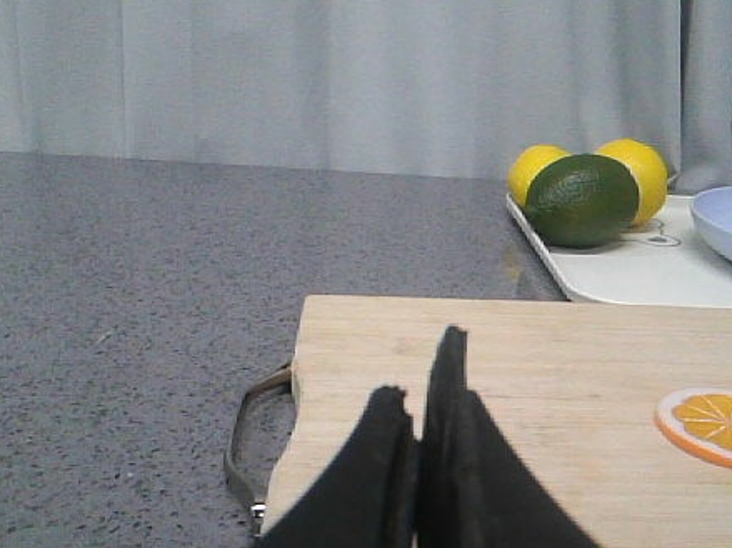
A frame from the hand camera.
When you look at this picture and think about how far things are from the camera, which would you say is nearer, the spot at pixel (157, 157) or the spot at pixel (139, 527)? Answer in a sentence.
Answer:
That would be the spot at pixel (139, 527).
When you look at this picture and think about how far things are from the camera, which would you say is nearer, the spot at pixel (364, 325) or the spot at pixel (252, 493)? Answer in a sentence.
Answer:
That would be the spot at pixel (252, 493).
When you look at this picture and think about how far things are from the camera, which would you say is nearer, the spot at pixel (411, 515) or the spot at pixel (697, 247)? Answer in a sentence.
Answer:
That would be the spot at pixel (411, 515).
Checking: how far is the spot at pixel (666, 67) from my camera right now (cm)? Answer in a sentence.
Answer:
Its depth is about 73.6 centimeters.
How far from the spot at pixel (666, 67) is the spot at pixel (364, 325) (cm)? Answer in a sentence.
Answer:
That's roughly 49.2 centimeters.
